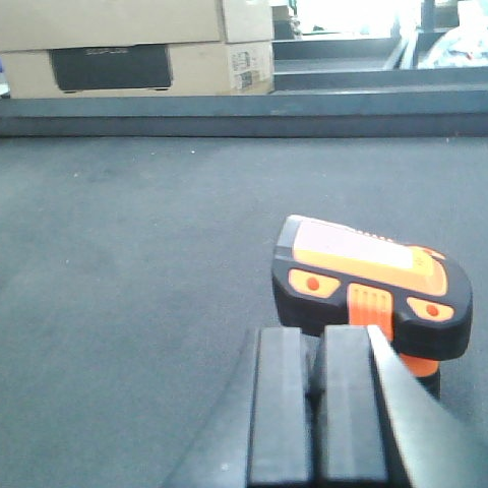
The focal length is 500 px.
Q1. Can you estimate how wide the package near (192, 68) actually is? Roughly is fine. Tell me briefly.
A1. Approximately 4 inches.

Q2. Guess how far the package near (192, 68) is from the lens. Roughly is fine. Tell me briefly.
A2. Approximately 36 inches.

